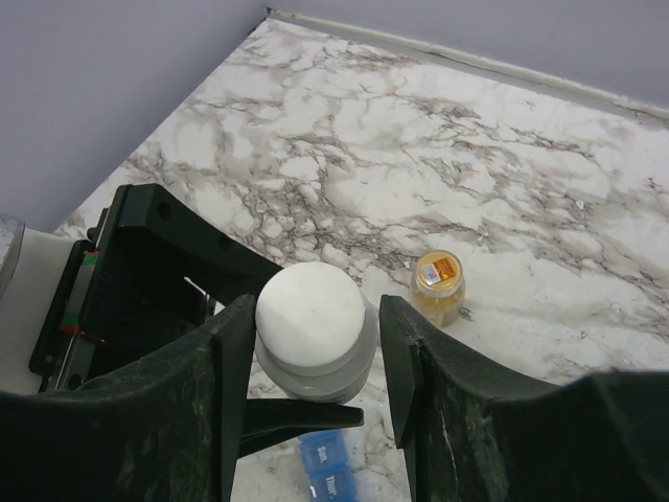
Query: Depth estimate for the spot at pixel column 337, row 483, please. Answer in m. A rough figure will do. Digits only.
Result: 0.35
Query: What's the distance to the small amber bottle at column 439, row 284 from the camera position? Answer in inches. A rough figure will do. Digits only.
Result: 13
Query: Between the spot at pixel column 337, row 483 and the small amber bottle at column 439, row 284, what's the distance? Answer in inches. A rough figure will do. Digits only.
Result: 8
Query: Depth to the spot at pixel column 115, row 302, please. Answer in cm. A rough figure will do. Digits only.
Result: 15
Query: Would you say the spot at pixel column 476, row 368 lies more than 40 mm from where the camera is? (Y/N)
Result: Y
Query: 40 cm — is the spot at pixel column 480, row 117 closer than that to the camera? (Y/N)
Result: N
